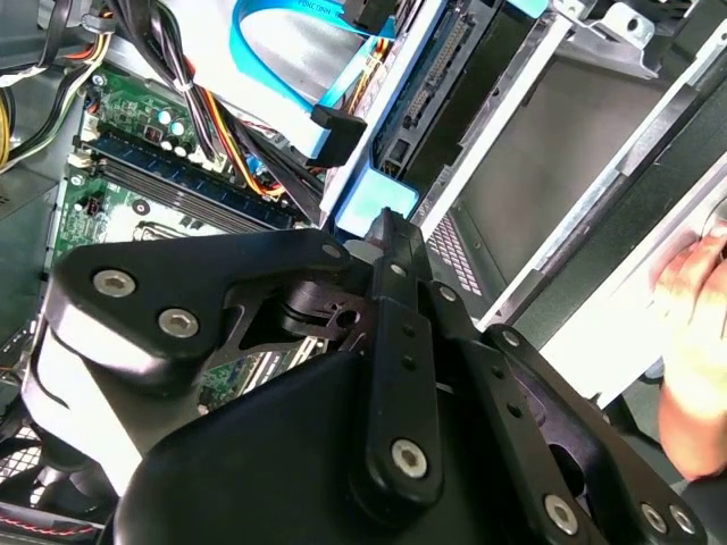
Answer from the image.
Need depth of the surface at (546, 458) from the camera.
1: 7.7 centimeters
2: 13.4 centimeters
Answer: 1
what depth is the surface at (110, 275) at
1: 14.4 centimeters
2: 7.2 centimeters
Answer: 2
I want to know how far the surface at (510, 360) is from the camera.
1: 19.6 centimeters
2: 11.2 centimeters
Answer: 2
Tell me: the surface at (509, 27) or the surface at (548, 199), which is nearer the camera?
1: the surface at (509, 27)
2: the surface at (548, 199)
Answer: 1
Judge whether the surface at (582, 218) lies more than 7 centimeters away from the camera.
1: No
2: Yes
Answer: 2
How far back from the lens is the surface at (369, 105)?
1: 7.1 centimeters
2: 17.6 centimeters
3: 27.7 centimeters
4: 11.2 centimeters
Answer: 2
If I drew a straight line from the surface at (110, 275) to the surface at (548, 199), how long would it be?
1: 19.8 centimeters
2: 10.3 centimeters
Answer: 1
